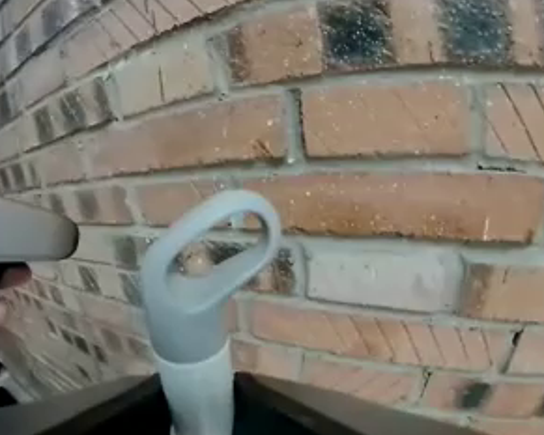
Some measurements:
Query: the depth at pixel (425, 310)?
Result: Pixel (425, 310) sits about 21.8 cm away.
Query: What's the 3D distance pixel (273, 66) to pixel (270, 335)?
Result: The distance is about 24.5 cm.
Query: Where along the depth axis is pixel (236, 51), counting from the camera?
Result: That's 20.0 cm.
Query: Give the depth of pixel (171, 0) relative to the camera.
Result: The camera is 19.7 cm from pixel (171, 0).
